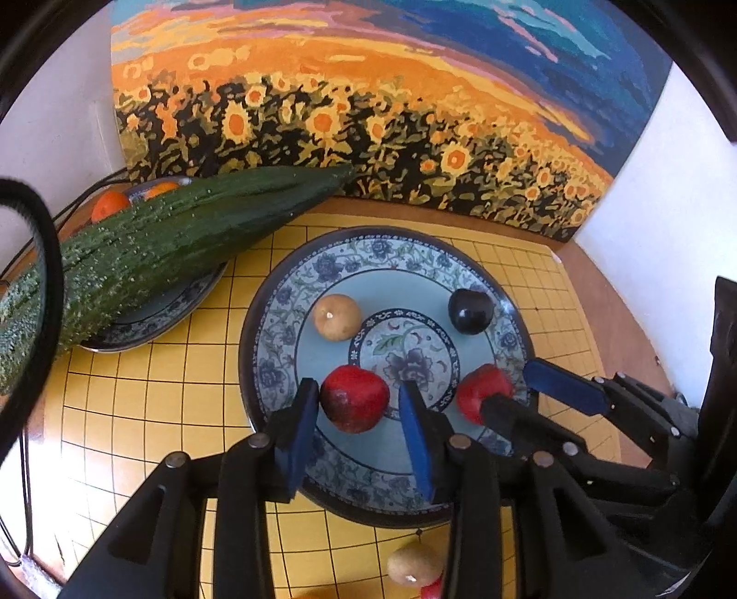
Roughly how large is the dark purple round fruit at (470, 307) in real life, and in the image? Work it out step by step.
Actual size ≈ 2.6 cm
Edge pixels: (467, 334), (473, 290)
Size in pixels = √((473 - 467)² + (334 - 290)²) = 44 px
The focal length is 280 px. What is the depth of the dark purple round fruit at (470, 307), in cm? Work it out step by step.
Depth = focal length × actual size / size in pixels = 280 × 2.6 / 44 = 16.5 cm
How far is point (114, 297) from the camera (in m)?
0.096
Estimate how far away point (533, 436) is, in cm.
9.2
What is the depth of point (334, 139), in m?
0.177
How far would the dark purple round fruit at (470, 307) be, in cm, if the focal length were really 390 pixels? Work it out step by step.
Depth = focal length × actual size / size in pixels = 390 × 2.6 / 44 = 23.0 cm
